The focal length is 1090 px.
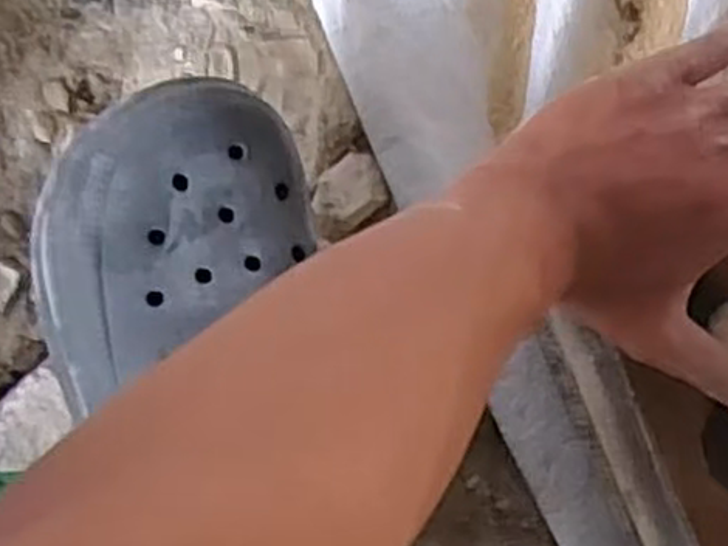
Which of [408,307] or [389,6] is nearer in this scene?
[408,307]

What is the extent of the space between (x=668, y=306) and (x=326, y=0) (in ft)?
0.747

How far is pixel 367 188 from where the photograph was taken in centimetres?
53.2

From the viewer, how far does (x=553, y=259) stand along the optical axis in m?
0.359

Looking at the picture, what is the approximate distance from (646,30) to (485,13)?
3.25 inches

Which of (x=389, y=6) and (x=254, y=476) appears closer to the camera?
(x=254, y=476)

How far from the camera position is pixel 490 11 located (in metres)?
0.533

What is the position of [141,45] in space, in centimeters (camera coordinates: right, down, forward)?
(-10.8, -11.1, 54.2)

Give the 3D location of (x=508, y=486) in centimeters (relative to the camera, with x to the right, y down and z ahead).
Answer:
(7.7, 11.2, 57.0)

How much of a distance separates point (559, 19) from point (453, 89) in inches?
2.49

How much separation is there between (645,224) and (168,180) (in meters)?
0.192

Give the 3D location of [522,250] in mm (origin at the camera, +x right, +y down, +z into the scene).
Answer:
(50, -7, 334)

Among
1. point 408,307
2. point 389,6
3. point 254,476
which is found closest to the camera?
point 254,476

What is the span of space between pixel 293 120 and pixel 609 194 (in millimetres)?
208

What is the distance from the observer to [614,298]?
0.395 metres

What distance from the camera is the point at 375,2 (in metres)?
0.521

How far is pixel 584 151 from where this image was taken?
387mm

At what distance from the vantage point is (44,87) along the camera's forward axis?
0.538m

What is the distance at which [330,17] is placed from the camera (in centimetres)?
52.0

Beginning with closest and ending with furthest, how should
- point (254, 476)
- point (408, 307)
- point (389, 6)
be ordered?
point (254, 476), point (408, 307), point (389, 6)

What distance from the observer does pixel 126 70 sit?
54.8 cm

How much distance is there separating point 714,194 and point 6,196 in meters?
0.347
